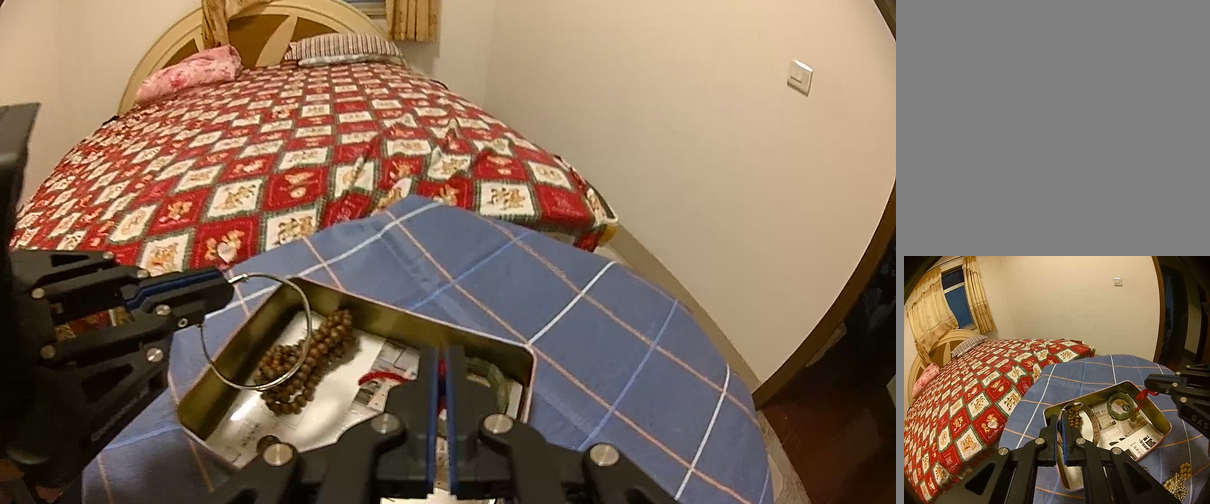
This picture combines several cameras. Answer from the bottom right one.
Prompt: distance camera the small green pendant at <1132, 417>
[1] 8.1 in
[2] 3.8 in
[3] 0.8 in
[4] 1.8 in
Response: [1] 8.1 in

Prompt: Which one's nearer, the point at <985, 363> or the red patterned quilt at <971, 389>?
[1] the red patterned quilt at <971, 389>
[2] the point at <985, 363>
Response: [1] the red patterned quilt at <971, 389>

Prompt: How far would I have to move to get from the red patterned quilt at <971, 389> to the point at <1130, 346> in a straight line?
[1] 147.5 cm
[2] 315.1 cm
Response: [1] 147.5 cm

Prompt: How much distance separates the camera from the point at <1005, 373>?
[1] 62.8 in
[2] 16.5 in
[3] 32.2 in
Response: [2] 16.5 in

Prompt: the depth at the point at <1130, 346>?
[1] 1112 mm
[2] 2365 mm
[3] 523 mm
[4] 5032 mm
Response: [1] 1112 mm

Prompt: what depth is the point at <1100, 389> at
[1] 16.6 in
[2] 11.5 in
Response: [2] 11.5 in

